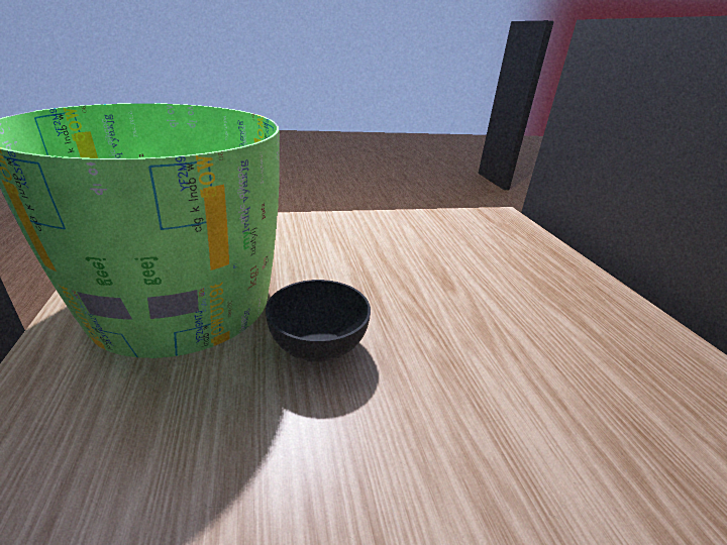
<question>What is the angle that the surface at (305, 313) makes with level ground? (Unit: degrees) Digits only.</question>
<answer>51</answer>
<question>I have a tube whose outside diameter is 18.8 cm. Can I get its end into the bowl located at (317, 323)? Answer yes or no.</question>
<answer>No</answer>
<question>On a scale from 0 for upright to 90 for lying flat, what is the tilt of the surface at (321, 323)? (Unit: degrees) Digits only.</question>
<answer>50</answer>
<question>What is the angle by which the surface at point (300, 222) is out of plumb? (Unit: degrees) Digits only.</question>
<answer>90</answer>
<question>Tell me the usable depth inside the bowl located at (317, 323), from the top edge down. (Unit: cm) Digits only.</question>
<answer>4.9</answer>
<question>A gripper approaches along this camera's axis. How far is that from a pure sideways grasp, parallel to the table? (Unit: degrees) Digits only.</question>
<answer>31</answer>
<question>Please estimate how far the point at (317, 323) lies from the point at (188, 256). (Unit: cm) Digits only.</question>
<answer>16.6</answer>
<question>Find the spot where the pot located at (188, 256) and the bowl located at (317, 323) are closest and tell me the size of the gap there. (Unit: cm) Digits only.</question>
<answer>2.3</answer>
